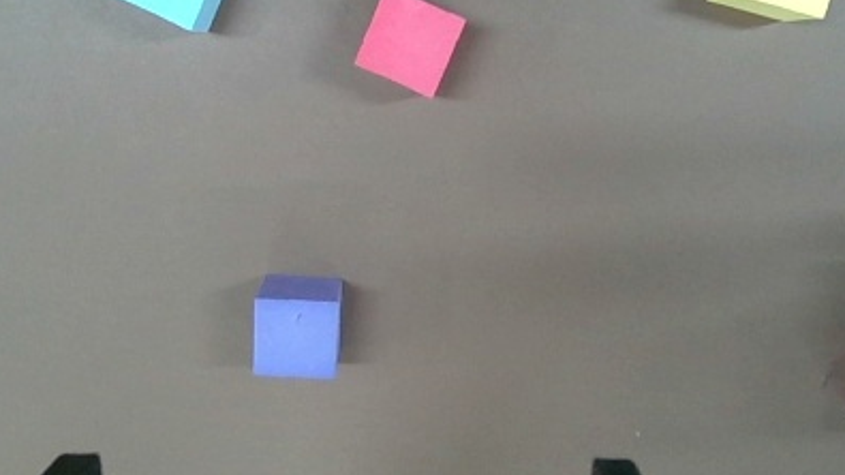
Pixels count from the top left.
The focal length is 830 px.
Q: If the image centre were the origin and the x-axis pointed right, would the purple cube near (294, 307)'s x value be negative or positive?
A: positive
B: negative
A: B
Q: Pulling a blind down over this picture from the top, which disappears first: the purple cube near (294, 307) or the pink block near (413, 35)?
A: the pink block
B: the purple cube
A: A
